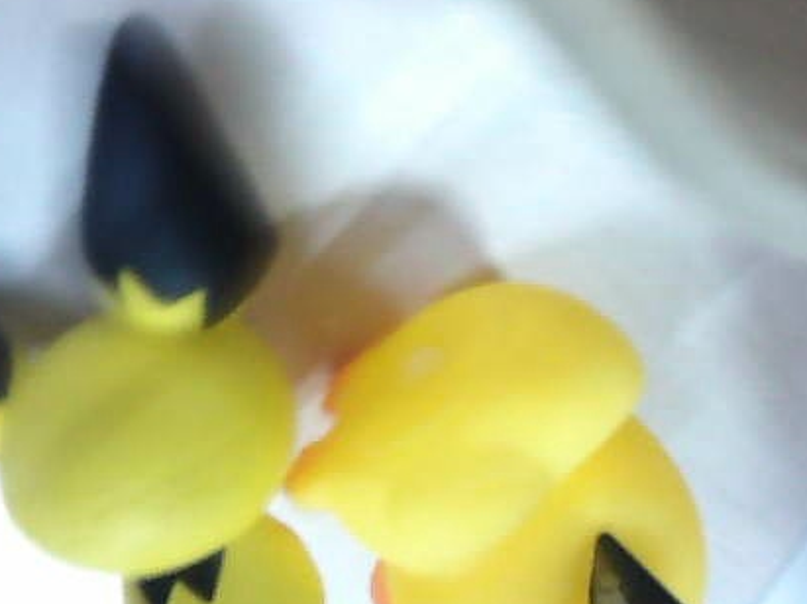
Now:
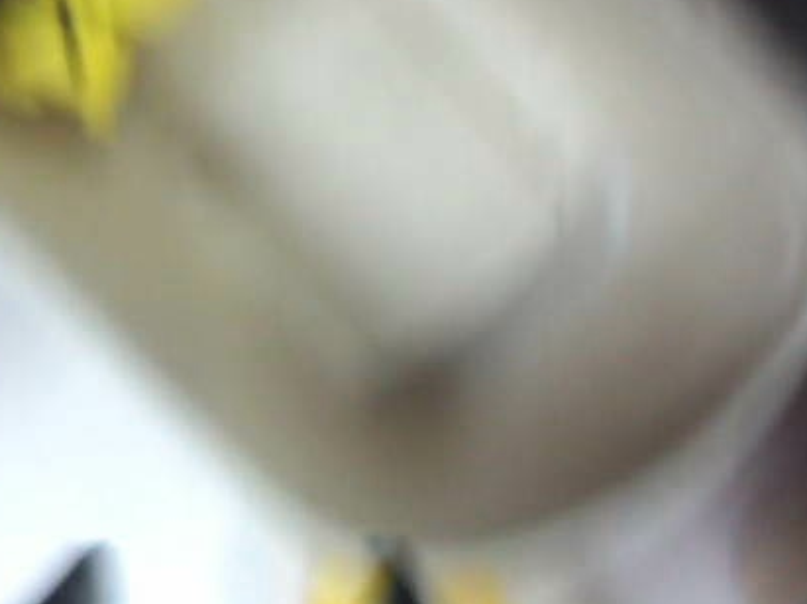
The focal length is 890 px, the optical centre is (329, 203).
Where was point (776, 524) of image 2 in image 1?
out of view
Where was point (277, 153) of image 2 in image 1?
out of view
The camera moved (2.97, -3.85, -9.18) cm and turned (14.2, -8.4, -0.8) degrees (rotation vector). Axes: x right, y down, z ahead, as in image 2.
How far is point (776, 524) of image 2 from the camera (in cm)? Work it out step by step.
Match in image 1: out of view, so can't triangulate
Depth by eye ≈ 19.9 cm
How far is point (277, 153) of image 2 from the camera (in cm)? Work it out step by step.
Match in image 1: out of view, so can't triangulate
Depth by eye ≈ 18.7 cm
